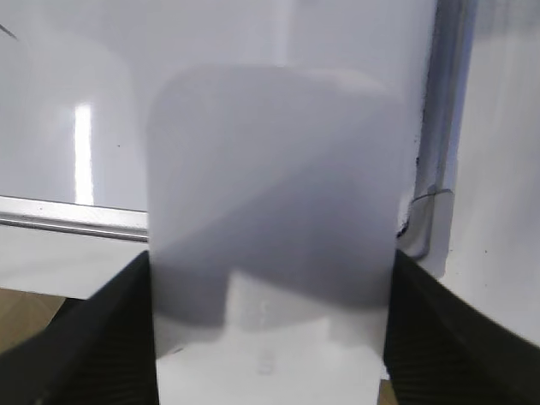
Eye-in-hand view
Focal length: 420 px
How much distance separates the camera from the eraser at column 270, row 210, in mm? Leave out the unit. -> 103
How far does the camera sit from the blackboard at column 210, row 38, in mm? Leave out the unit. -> 224
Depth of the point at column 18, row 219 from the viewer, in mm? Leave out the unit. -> 266
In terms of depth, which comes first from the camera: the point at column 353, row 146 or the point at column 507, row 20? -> point at column 353, row 146
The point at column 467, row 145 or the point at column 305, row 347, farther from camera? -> point at column 467, row 145
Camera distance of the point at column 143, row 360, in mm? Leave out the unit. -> 102
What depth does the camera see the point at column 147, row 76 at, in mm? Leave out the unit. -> 234
